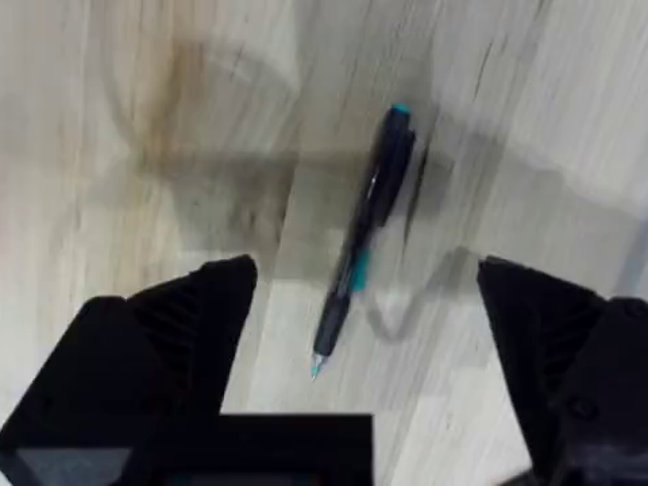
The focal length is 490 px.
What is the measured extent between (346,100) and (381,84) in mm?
17

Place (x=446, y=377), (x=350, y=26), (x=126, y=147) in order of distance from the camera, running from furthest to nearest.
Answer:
(x=446, y=377)
(x=126, y=147)
(x=350, y=26)

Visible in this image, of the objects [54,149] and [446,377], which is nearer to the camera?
[54,149]

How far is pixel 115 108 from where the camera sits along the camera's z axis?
0.229m

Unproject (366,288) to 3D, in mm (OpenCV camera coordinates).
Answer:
(22, 23, 248)

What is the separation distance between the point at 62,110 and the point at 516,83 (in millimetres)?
202

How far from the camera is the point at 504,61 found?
0.205 metres

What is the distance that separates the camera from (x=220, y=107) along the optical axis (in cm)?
22.4

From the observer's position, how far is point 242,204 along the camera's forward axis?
0.239m

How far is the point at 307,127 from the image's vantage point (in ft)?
0.732

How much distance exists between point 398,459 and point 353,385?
57mm

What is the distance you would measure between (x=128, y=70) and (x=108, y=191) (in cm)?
5.7

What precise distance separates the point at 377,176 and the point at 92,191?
13.5 cm

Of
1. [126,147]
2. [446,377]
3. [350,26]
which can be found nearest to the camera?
[350,26]

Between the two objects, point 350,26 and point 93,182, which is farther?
point 93,182

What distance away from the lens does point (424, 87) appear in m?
0.212

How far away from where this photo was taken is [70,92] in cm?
22.8

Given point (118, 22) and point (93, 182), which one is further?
point (93, 182)

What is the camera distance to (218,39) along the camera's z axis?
214 mm

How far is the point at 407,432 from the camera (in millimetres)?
277

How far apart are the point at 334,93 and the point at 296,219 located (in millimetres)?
61

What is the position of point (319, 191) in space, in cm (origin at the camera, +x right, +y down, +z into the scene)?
(-0.2, -2.4, 23.3)

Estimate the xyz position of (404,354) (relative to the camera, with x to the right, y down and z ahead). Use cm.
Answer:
(4.3, 5.9, 25.9)
